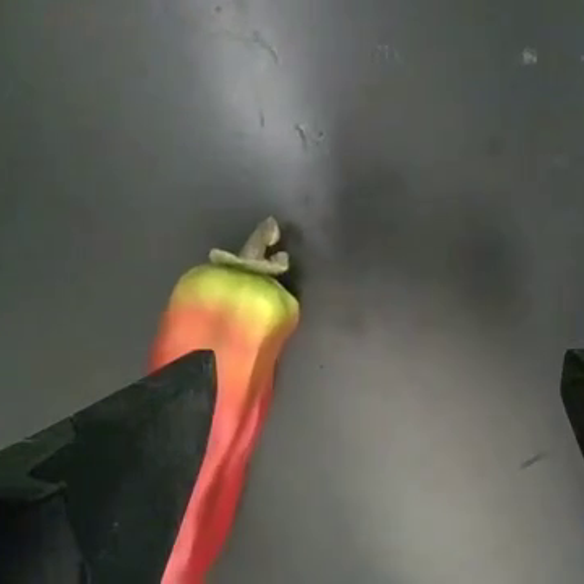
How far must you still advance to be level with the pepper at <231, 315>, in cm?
4.3
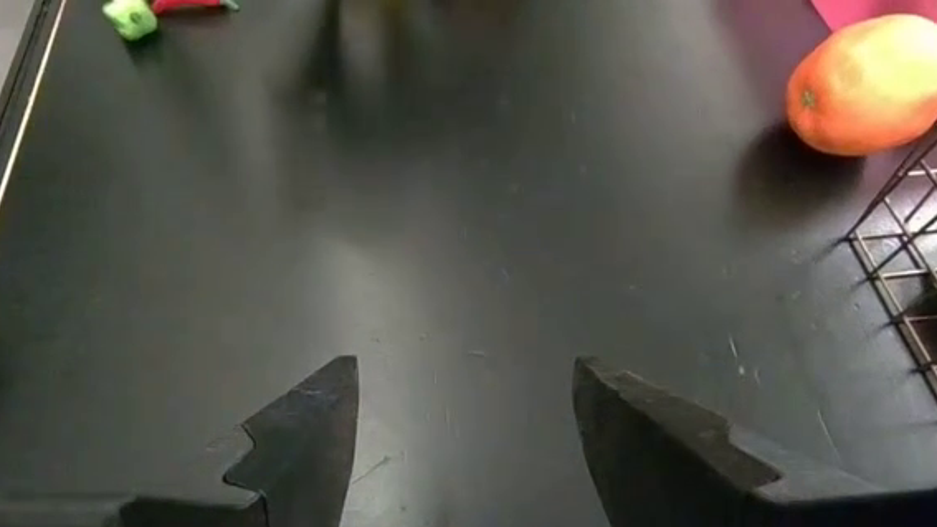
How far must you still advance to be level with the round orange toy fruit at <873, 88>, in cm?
19.3
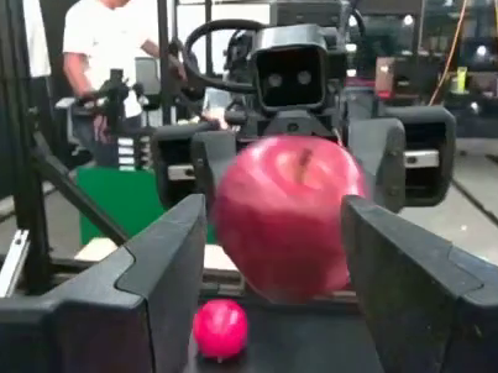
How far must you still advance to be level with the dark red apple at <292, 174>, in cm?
4.4
